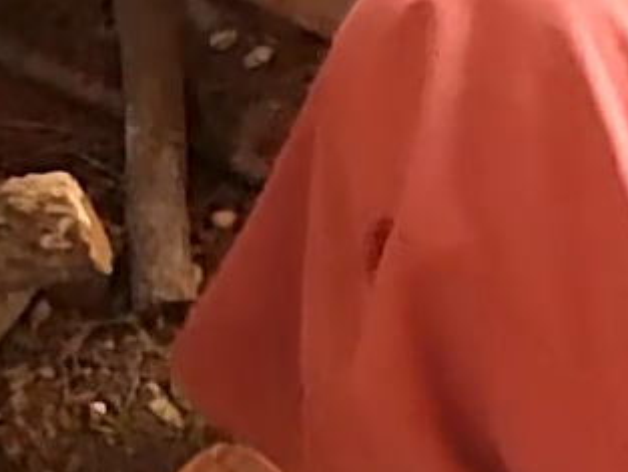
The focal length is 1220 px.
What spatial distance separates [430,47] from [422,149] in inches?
1.34

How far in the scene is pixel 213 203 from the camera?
0.986 meters

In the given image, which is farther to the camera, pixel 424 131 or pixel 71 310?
pixel 71 310

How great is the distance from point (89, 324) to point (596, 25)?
56.9 centimetres

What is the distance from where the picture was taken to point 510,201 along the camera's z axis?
0.363m

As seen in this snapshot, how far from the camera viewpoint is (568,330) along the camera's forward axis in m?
0.361

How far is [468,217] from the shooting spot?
0.367 metres

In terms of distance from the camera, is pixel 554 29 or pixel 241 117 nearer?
pixel 554 29

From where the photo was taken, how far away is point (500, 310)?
1.217 feet

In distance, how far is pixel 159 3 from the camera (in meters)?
1.125

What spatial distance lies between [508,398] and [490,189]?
67 millimetres

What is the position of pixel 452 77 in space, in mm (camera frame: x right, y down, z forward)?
(41, -47, 372)

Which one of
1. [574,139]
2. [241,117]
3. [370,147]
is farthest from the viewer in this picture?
[241,117]

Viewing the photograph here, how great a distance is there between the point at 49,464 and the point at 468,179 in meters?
0.494

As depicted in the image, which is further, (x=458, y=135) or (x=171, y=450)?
(x=171, y=450)

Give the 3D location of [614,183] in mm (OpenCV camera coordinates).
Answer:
(86, -15, 358)

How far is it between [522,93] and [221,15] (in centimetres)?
77.5

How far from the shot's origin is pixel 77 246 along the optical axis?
26.49 inches

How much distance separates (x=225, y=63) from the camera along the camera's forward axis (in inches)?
44.02

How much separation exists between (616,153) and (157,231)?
0.569m

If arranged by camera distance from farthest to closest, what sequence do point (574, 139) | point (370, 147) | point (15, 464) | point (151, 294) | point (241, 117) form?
point (241, 117), point (151, 294), point (15, 464), point (370, 147), point (574, 139)

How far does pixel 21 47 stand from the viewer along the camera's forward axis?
3.375 ft

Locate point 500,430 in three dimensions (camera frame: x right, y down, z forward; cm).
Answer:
(5.9, 6.1, 38.8)
